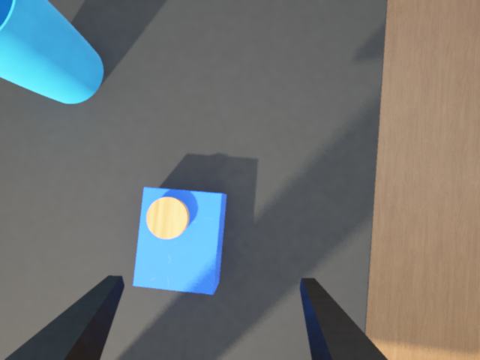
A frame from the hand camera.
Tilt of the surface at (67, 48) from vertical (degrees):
2°
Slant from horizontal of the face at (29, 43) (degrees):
89°
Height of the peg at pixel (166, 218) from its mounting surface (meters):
0.008 meters
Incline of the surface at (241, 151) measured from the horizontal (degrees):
0°
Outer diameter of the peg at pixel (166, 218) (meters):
0.037 meters
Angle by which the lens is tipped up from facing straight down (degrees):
6°
